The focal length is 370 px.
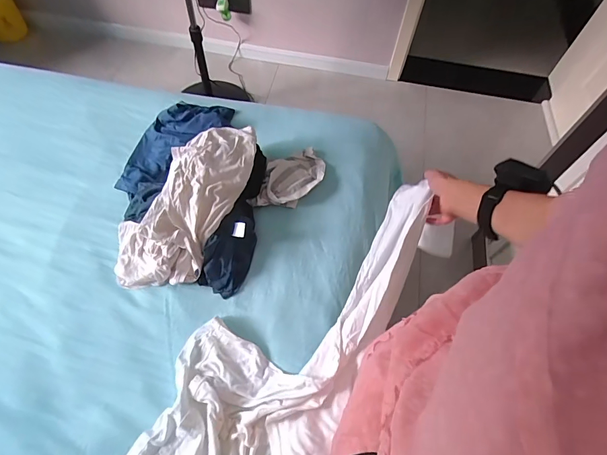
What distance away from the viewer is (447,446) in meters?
0.166

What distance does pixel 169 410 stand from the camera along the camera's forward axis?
653 mm

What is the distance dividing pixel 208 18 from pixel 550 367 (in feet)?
6.070

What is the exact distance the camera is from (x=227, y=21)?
167.2cm

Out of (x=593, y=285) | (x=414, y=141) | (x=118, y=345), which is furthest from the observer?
(x=414, y=141)

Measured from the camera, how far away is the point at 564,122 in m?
1.708

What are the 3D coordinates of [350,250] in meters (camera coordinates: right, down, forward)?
(0.106, 0.050, 0.835)

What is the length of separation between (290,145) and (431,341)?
0.713 metres

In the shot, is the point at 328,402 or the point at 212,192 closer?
the point at 328,402

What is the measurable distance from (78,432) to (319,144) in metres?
0.766

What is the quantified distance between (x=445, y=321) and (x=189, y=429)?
51.4 centimetres

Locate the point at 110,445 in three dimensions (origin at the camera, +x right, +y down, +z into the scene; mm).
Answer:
(-330, 372, 641)

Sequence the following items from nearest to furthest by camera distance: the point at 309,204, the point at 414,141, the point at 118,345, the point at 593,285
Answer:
the point at 593,285, the point at 118,345, the point at 309,204, the point at 414,141

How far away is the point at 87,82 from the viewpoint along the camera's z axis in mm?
1055

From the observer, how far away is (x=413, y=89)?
6.036 ft

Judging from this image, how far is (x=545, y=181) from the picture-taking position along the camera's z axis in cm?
48.0

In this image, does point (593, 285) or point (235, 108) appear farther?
point (235, 108)

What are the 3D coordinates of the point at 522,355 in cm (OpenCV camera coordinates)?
(8.5, 4.9, 14.5)

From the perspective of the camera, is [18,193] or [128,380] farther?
[18,193]

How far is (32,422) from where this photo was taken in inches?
25.78

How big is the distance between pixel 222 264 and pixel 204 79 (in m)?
1.075

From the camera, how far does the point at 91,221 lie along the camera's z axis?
0.843 m

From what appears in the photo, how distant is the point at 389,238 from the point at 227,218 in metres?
0.340
